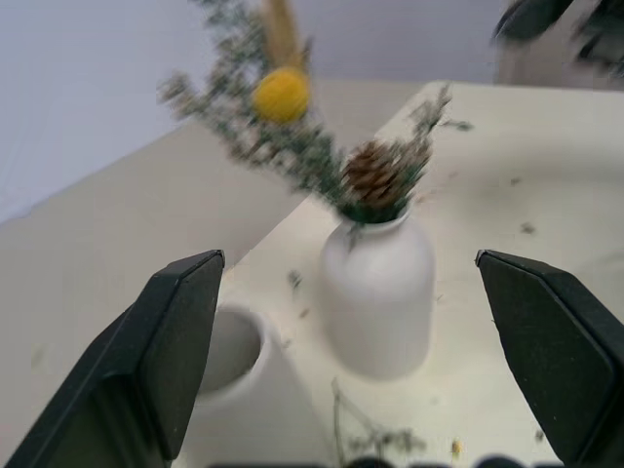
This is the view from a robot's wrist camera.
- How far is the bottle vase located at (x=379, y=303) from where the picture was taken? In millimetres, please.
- In this image, the depth of the bottle vase located at (x=379, y=303) is roughly 241 mm.
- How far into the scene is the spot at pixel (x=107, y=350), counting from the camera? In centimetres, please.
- The camera sees the spot at pixel (x=107, y=350) at a depth of 6.2 cm.
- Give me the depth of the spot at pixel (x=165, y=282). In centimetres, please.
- The camera sees the spot at pixel (x=165, y=282) at a depth of 7.5 cm.
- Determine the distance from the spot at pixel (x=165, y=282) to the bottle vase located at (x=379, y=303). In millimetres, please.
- The vector from the spot at pixel (x=165, y=282) to the bottle vase located at (x=379, y=303) has a length of 183 mm.
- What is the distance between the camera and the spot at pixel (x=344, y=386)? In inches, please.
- The spot at pixel (x=344, y=386) lies at roughly 11.4 in from the camera.
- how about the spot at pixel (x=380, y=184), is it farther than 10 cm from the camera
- Yes.
